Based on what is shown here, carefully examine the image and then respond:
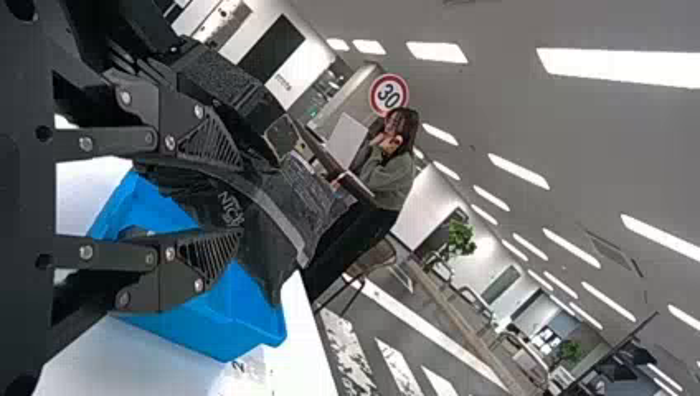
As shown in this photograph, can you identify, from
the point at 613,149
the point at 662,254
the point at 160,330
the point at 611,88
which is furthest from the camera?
the point at 662,254

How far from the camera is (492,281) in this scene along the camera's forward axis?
6789mm

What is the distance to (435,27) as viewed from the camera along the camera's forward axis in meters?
3.781

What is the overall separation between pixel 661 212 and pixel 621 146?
0.838 meters

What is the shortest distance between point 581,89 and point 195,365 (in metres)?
3.378

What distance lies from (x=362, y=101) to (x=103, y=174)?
19.123ft

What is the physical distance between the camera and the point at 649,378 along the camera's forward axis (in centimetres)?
554.0

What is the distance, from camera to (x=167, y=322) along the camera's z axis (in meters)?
0.367

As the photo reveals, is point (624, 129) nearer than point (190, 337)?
No

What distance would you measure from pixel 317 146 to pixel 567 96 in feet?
7.745

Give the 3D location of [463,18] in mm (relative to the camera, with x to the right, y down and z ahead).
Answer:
(1007, -1658, 3318)

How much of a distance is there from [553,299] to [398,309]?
3.716 metres

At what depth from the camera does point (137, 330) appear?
36.6cm

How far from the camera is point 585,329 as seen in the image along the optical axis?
636.8cm

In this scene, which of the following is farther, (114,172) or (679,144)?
(679,144)

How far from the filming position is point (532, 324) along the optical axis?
6.548 metres

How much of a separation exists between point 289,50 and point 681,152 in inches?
236.19

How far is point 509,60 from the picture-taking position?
3264 mm

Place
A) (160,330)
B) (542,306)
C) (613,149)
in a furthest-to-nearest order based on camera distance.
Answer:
(542,306) → (613,149) → (160,330)

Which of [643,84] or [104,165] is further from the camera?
[643,84]

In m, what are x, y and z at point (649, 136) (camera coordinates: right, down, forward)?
(2.258, -0.465, 2.721)

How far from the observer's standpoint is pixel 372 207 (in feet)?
6.618

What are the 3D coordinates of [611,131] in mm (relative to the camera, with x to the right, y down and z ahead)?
(2161, -552, 2990)
